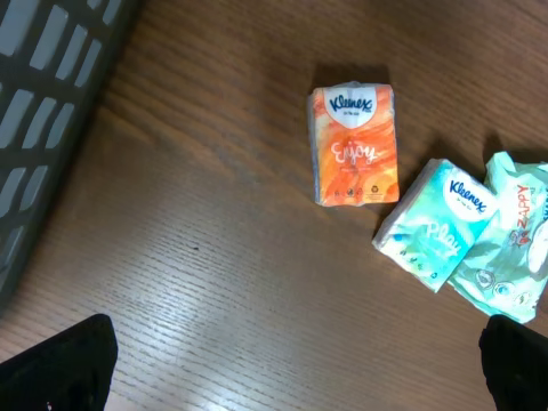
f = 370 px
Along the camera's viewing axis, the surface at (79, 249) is 26 centimetres out.
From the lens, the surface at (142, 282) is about 26 centimetres away.
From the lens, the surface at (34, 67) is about 15 centimetres away.
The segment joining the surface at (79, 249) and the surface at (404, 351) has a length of 24 centimetres.
